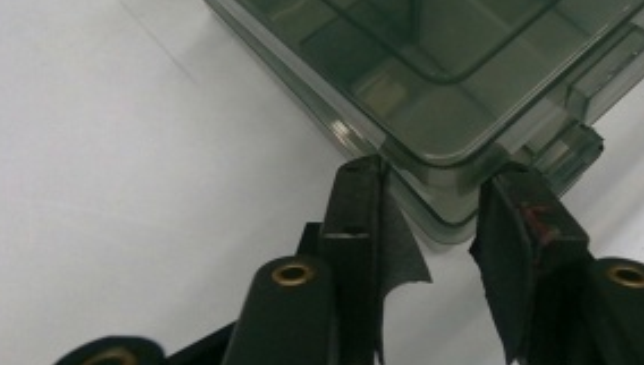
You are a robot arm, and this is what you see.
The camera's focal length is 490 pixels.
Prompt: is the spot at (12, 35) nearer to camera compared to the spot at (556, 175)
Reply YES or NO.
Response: NO

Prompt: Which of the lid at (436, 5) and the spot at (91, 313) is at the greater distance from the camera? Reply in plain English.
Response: The spot at (91, 313) is more distant.

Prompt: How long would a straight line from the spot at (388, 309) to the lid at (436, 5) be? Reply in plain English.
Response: Somewhere around 9.0 cm.

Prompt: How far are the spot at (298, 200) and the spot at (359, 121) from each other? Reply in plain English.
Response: About 6.1 cm.

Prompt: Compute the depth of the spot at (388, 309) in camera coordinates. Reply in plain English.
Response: Its depth is about 14.7 cm.

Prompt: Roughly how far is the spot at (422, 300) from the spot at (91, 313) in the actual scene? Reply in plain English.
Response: My estimate is 10.1 cm.

